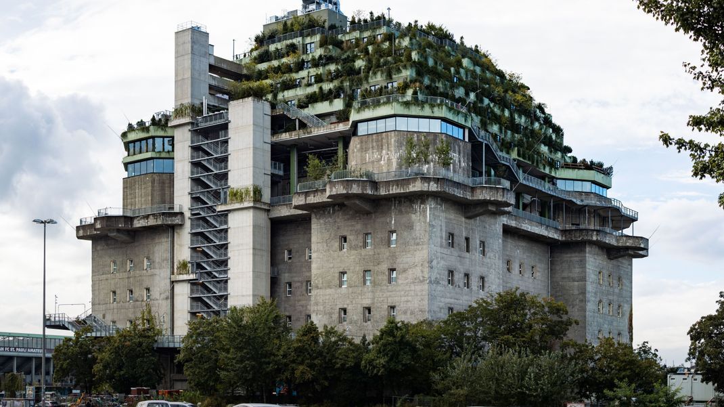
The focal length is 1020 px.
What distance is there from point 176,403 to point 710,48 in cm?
4555

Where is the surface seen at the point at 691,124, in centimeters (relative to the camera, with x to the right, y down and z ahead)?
(1465, -352, 4556)

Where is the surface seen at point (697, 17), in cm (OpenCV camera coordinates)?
(1485, -820, 4525)

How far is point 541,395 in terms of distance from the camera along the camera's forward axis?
79688 mm

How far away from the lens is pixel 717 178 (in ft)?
143

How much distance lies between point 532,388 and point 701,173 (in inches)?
1489

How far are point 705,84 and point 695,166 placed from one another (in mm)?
3908

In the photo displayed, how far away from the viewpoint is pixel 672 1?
150 ft

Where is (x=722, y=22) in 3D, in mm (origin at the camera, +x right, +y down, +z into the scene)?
(15861, -7953, 45062)

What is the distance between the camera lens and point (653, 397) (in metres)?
73.6

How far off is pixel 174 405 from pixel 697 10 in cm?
4601

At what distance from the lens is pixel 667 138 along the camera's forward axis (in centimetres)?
4500

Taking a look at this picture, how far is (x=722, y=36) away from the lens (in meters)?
45.2

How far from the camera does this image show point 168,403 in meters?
73.0

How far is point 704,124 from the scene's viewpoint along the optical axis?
4509 cm

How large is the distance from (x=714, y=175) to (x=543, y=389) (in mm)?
38574

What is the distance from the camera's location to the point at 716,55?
4469 centimetres

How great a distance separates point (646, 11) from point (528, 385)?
40.1 meters
